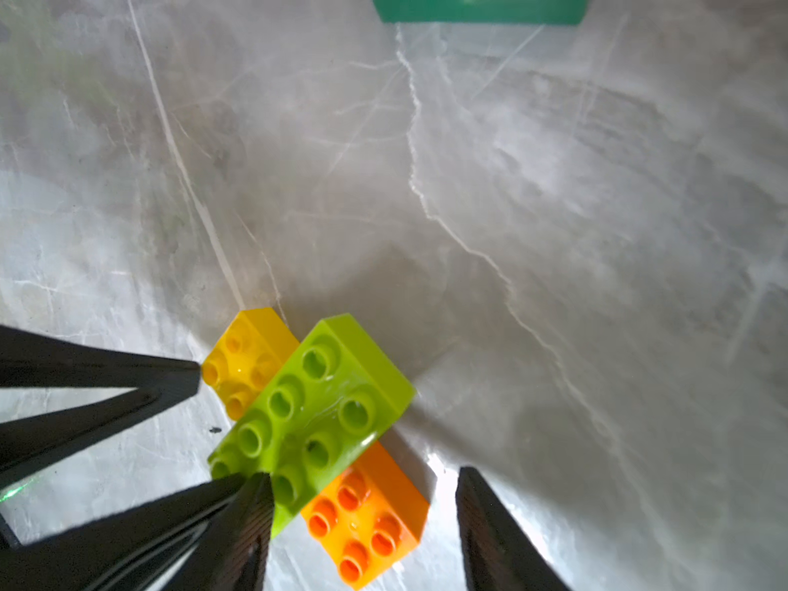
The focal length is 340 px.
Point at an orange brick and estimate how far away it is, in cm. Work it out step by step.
Position in the image: (365, 517)
Endpoints: (326, 550), (410, 482)
Apparent size = √((410 − 326)² + (550 − 482)²) = 108 px
Actual size ≈ 3.6 cm
Depth = focal length × actual size / apparent size = 340 × 3.6 / 108 = 11.3 cm
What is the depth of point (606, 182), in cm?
9.8
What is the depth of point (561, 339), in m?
0.104
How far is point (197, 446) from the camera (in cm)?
16.6
